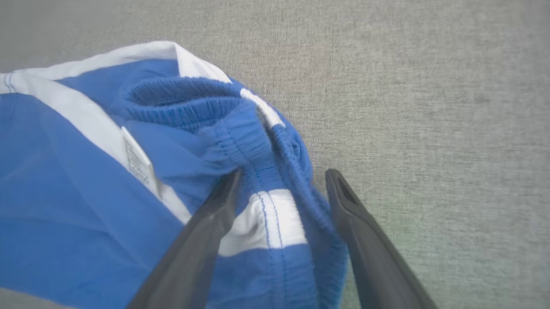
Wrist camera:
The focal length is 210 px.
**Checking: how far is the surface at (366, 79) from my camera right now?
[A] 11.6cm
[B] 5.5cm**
[A] 11.6cm

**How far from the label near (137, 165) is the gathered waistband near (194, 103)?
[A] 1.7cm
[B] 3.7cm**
[B] 3.7cm

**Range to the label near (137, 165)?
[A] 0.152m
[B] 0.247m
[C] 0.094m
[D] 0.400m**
[C] 0.094m

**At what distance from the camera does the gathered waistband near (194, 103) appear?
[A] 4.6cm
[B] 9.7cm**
[B] 9.7cm

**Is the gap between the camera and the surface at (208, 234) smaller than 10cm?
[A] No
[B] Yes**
[B] Yes

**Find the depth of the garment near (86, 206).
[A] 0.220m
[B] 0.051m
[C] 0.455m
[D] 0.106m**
[D] 0.106m

